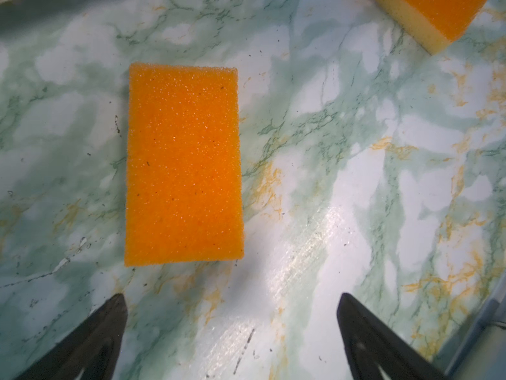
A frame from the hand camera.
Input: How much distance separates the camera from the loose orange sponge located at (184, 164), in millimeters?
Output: About 133 mm.
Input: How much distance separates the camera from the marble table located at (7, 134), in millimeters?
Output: About 140 mm.
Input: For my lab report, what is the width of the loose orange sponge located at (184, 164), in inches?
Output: Best guess: 2.7 in.
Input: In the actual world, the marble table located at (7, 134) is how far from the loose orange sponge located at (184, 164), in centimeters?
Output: I'd say 11.8 cm.
